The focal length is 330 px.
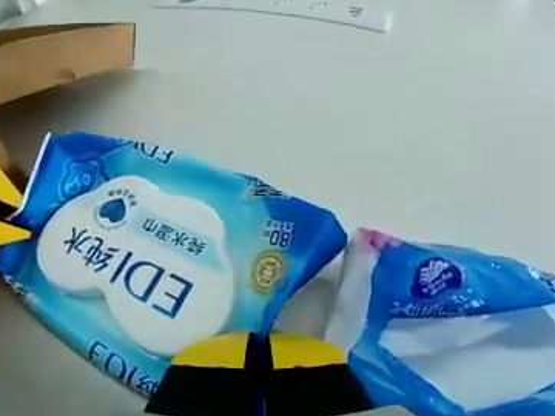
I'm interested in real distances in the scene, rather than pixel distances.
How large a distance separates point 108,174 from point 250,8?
0.268 m

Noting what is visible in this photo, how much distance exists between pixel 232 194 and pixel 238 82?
0.442ft

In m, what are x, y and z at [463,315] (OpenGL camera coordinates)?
(0.064, -0.037, -0.095)

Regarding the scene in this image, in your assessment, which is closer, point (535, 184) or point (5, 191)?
point (5, 191)

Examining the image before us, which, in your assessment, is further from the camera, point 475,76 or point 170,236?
point 475,76

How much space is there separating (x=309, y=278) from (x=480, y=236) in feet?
0.400

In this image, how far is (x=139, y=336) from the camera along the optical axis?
0.387 ft

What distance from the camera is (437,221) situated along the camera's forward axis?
17.9cm

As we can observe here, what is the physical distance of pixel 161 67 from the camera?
10.40 inches

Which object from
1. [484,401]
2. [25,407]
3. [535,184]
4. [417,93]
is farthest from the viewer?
[417,93]

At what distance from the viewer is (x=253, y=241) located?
137mm

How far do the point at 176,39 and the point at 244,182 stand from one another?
0.744ft

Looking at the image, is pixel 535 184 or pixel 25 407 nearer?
pixel 25 407

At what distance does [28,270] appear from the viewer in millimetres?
134

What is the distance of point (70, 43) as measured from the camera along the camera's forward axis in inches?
6.62

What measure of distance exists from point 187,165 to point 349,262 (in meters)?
0.094

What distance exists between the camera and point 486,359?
0.285 ft

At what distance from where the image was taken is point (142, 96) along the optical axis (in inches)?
9.63

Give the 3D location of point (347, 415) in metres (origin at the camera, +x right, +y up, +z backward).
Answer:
(0.017, -0.050, -0.065)

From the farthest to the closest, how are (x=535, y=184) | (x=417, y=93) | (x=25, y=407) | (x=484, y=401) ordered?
(x=417, y=93)
(x=535, y=184)
(x=25, y=407)
(x=484, y=401)

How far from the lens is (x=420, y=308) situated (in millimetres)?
102

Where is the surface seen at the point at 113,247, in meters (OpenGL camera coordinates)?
(-0.077, -0.019, -0.139)

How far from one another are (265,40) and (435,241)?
230 mm
